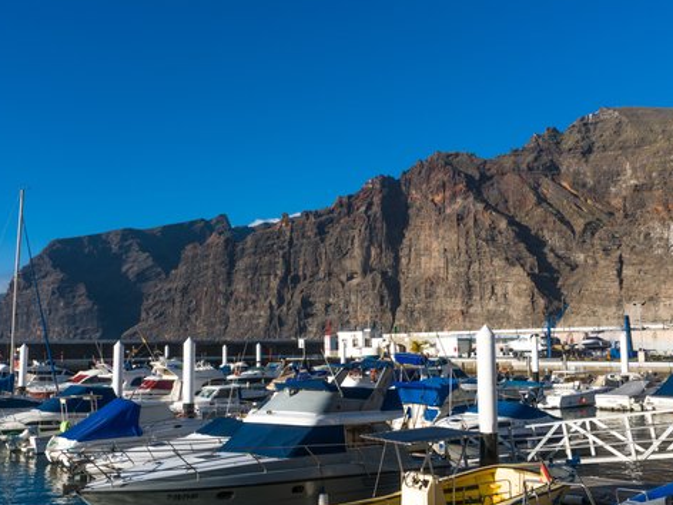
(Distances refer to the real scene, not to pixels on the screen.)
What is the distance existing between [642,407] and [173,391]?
31.2 m

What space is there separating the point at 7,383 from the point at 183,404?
1054 inches

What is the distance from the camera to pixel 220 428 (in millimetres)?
24496

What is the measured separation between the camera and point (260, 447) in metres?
19.6

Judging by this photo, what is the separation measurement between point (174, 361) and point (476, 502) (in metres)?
64.9

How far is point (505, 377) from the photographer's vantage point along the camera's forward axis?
2495 inches

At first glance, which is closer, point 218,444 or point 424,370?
point 218,444

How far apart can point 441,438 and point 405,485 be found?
1619mm

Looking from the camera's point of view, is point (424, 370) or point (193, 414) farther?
point (424, 370)

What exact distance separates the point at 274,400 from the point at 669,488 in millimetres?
11474

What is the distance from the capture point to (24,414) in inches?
1478

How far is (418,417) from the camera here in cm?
3046

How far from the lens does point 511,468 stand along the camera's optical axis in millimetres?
17658

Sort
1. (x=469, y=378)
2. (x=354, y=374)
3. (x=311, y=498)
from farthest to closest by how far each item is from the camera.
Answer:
1. (x=469, y=378)
2. (x=354, y=374)
3. (x=311, y=498)

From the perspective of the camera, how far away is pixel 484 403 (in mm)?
18996

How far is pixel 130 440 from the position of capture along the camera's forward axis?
24125mm

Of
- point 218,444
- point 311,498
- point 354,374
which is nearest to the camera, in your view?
point 311,498

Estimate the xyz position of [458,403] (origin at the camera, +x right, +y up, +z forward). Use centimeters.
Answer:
(683, -845, 3992)

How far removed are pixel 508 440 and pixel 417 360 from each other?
25998mm

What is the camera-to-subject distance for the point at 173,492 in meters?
17.6

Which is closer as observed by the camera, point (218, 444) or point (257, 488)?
point (257, 488)

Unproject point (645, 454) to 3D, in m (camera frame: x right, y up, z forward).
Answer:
(9.50, -6.22, 22.05)

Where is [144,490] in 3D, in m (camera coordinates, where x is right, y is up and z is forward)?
(-4.72, -5.85, 17.43)
